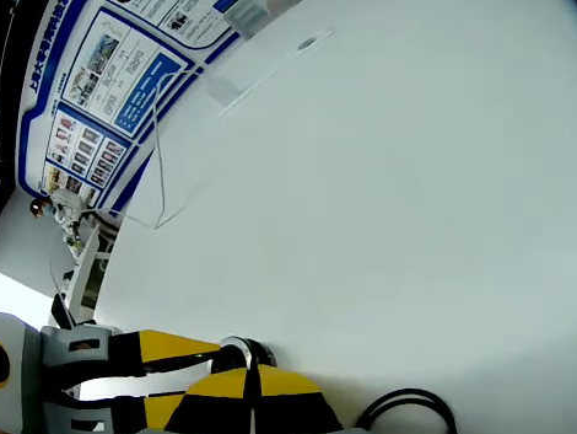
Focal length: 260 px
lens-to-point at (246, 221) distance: 0.222 m.
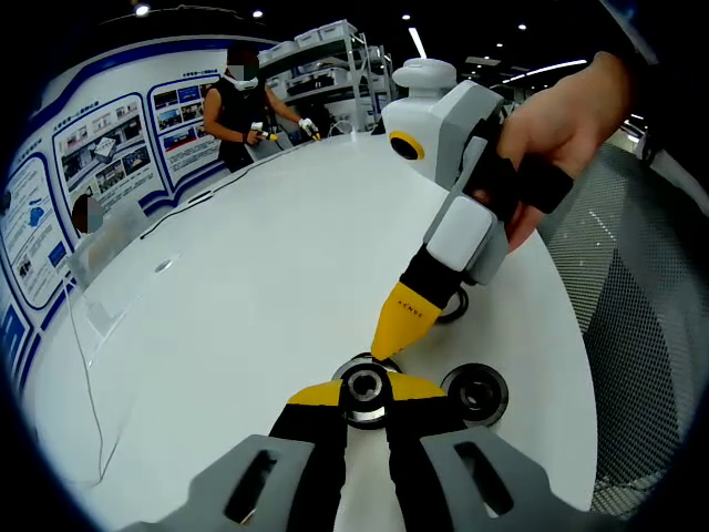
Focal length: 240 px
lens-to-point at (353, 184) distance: 0.458 m.
